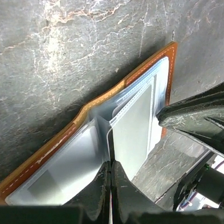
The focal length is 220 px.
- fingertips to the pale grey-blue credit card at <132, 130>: 1.2 inches.
